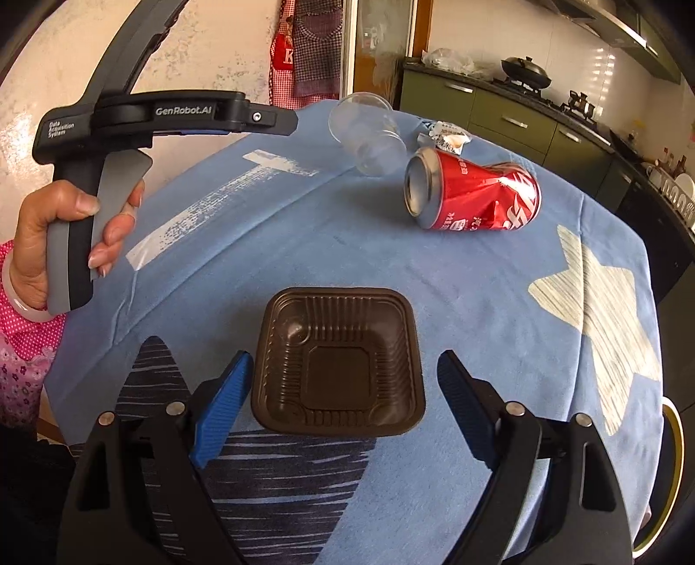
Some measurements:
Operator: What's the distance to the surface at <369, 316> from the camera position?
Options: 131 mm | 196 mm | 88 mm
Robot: 131 mm
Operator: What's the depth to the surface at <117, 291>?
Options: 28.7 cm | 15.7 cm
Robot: 15.7 cm
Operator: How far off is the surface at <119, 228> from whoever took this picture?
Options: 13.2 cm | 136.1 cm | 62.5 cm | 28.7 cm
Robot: 13.2 cm
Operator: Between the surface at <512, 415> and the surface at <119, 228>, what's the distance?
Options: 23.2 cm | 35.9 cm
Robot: 23.2 cm
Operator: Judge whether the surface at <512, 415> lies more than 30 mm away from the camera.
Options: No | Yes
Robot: Yes
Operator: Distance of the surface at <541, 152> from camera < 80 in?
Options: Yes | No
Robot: Yes
